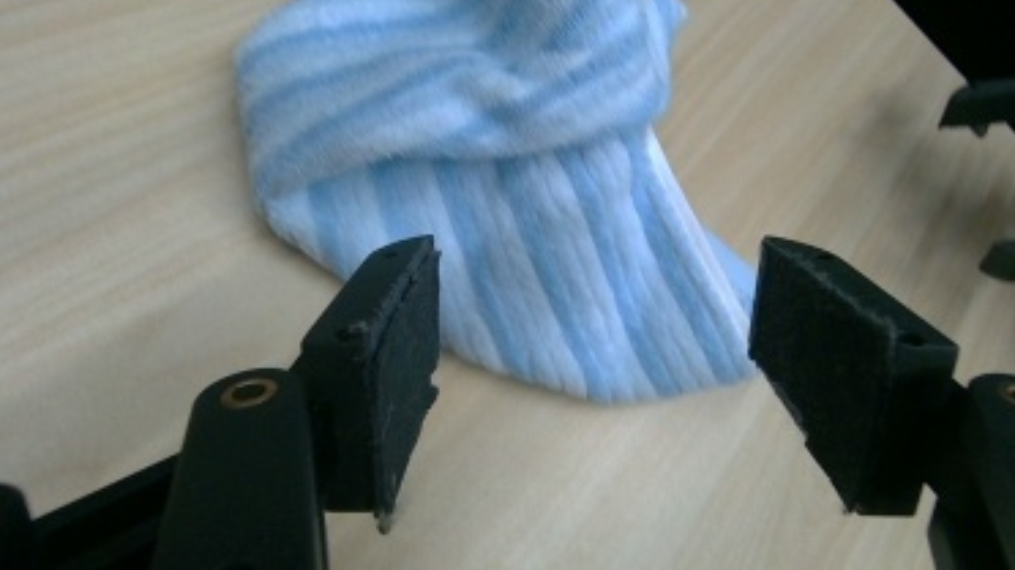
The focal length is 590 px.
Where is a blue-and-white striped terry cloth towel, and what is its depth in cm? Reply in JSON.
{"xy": [454, 75], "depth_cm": 16.0}
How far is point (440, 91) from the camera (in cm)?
15.7
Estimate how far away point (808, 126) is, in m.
0.30
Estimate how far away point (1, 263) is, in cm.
14.3
